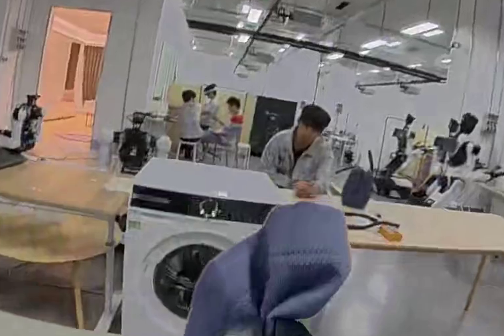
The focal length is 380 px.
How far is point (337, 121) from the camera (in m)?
7.686
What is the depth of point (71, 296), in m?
1.785
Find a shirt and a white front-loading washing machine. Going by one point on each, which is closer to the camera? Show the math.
Shirt: at (314, 167), depth ≈ 242.7 cm
White front-loading washing machine: at (189, 210), depth ≈ 132.6 cm
Depths: 132.6 < 242.7
Answer: white front-loading washing machine
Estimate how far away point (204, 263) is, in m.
1.401
